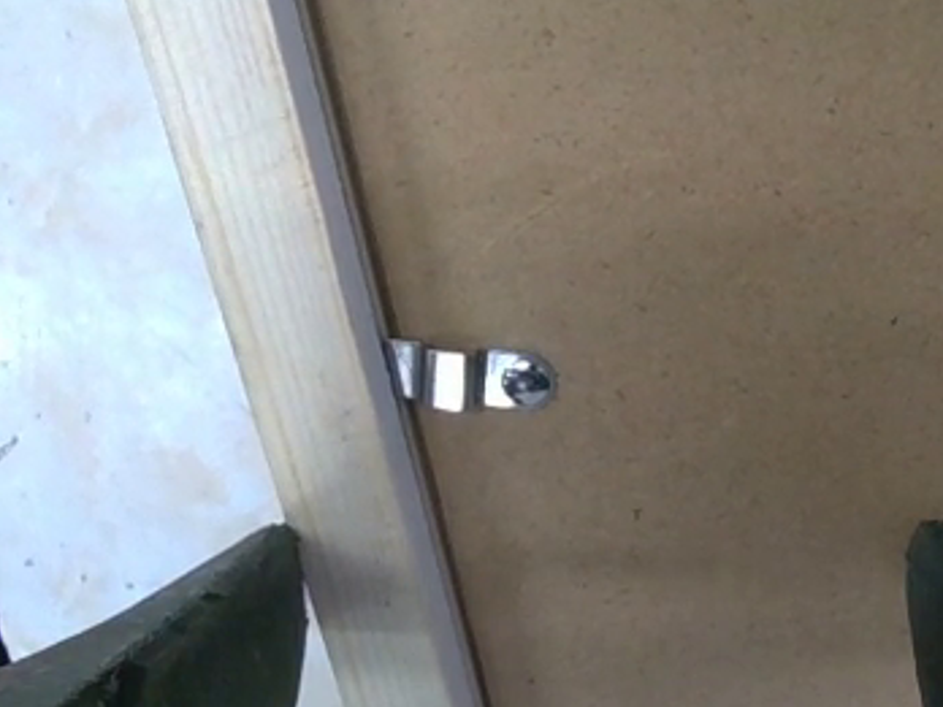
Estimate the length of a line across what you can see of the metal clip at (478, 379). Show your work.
Physical span ≈ 2.0 cm
Endpoints: (394, 372), (555, 387)
Apparent span = √((555 − 394)² + (387 − 372)²) = 162 px
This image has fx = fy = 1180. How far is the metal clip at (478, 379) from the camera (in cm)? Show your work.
Depth = focal length × physical span / apparent span = 1180 × 2.0 / 162 = 14.6 cm
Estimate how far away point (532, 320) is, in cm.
14.4
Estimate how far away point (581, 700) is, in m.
0.167
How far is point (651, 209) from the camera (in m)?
0.137
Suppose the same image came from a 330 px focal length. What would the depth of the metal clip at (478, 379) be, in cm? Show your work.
Depth = focal length × physical span / apparent span = 330 × 2.0 / 162 = 4.1 cm
